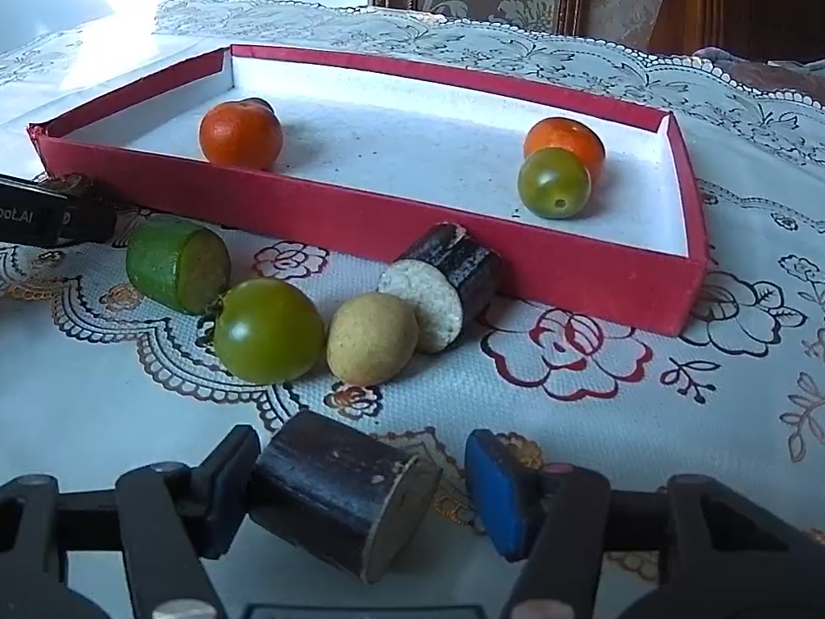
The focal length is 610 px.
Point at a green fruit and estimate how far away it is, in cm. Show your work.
Location: (269, 332)
Edge pixels: (216, 319), (323, 346)
Size in pixels = sqrt((323 - 216)^2 + (346 - 319)^2) = 110 px
Physical size: about 3.4 cm
Distance from the camera = focal length * physical size / size in pixels = 610 * 3.4 / 110 = 18.9 cm
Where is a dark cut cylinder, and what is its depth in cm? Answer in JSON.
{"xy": [333, 491], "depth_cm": 11.4}
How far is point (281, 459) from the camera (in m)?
0.120
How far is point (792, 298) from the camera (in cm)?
23.4
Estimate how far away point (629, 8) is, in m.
1.094
